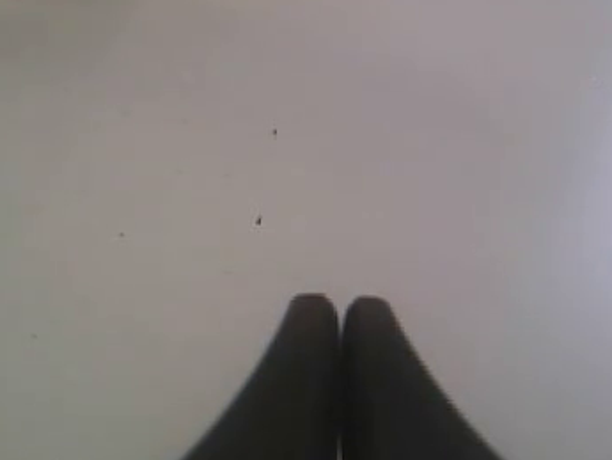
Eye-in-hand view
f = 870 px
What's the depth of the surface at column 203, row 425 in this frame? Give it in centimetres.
The depth is 27.5 centimetres.
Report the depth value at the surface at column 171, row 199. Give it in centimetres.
Close to 34.3 centimetres.
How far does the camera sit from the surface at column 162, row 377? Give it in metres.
Around 0.285 metres.
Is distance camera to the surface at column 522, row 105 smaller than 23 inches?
Yes
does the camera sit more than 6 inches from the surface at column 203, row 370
Yes
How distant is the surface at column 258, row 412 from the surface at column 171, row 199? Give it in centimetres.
Looks like 26.2 centimetres.
